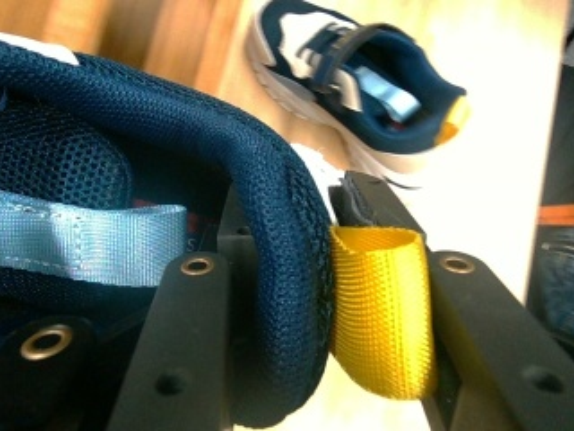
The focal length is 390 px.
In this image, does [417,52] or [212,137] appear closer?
[212,137]

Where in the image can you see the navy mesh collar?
[295, 270]

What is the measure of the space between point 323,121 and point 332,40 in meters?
0.066

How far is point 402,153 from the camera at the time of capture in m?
0.280

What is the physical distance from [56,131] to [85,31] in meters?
0.103

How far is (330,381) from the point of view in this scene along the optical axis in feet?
1.089

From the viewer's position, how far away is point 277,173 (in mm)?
85

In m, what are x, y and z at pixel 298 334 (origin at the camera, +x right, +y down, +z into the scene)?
(0.002, 0.023, 0.075)

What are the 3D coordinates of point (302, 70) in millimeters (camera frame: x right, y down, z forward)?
(12, -116, 310)

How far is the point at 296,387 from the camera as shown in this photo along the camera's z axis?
75 mm

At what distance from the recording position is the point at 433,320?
0.073 metres

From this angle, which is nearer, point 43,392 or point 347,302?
point 43,392

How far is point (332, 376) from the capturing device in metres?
0.332

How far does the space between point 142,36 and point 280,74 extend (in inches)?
6.22

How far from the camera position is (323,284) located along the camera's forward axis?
79mm

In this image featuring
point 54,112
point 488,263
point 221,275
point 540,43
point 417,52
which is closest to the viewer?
point 221,275

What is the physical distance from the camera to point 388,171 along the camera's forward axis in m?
0.311

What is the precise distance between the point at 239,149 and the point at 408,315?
0.050 m
